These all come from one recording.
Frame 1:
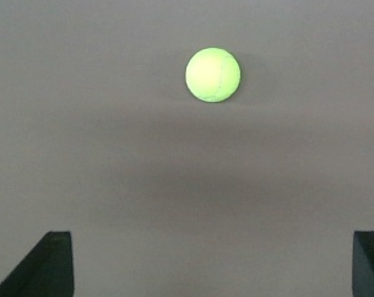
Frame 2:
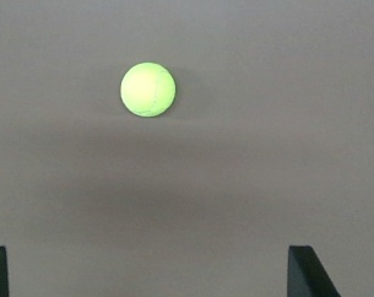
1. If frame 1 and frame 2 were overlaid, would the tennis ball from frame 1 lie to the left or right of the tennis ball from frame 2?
right
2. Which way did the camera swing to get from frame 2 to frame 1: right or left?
left
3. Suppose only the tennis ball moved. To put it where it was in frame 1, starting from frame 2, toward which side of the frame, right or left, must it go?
right
